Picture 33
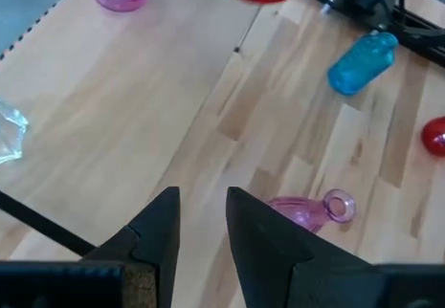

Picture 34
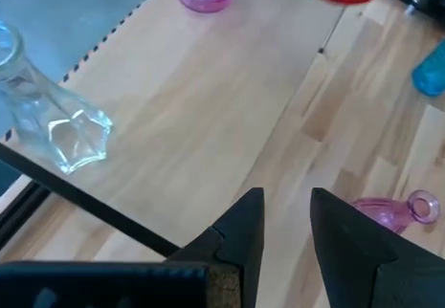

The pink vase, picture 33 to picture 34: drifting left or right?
right
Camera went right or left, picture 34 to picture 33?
right
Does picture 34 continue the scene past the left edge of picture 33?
yes
